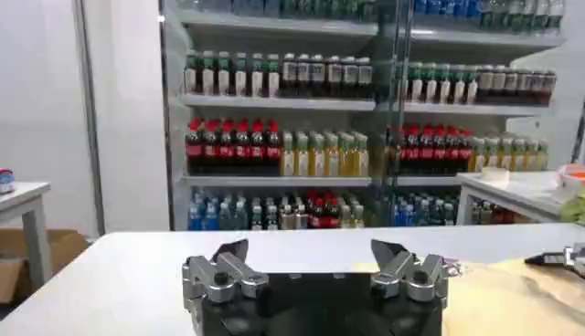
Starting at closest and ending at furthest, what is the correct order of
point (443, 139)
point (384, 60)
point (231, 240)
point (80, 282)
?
point (80, 282) < point (231, 240) < point (384, 60) < point (443, 139)

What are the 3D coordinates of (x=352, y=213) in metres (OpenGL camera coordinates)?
(0.297, -0.210, -1.534)

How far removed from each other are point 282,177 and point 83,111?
1.372 metres

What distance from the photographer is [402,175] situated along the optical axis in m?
1.473

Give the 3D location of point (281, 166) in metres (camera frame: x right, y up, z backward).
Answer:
(-0.061, 0.025, -1.438)

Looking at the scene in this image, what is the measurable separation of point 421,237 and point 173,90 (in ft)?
3.576

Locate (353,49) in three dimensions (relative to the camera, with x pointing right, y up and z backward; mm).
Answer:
(316, 650, -1600)

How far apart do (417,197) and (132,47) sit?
1.856m

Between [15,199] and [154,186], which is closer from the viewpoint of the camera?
[15,199]

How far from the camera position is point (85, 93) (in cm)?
180.1

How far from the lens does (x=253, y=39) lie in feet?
4.968

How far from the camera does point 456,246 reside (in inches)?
23.82

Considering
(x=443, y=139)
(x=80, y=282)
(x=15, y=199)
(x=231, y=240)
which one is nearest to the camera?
(x=80, y=282)

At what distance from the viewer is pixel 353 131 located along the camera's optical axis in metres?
1.686

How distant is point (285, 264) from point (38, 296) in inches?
13.82

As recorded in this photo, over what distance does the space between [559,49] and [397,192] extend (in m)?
1.076

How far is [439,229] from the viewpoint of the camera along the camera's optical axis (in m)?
0.685

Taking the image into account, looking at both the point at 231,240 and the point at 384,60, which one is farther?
the point at 384,60

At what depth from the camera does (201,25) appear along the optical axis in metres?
1.329

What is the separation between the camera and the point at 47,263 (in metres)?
1.015

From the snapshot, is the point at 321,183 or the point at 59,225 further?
the point at 59,225

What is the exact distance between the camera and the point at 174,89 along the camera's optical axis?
1.256m

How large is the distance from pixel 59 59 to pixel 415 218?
220.3 centimetres
